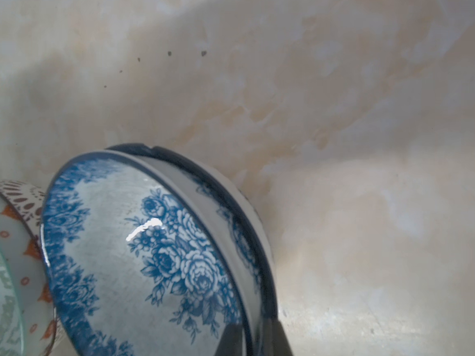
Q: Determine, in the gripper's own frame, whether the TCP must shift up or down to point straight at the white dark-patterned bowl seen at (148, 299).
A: Down.
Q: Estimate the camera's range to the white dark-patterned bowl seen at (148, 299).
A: 143 millimetres.
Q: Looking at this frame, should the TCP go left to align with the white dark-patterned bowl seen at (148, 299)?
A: Yes.
